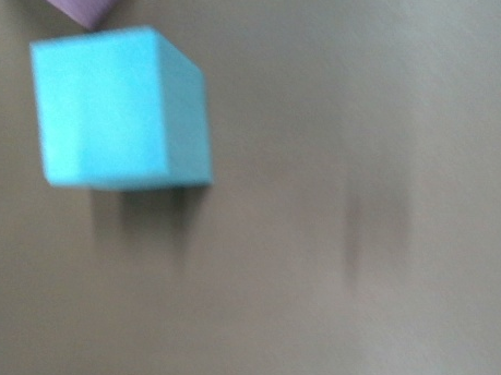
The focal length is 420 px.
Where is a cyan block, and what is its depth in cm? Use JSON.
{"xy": [121, 95], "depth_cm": 18.3}
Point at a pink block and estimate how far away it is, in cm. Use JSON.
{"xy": [84, 1], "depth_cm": 22.3}
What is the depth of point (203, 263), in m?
0.244
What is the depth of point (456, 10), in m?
0.213
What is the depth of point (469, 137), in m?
0.217
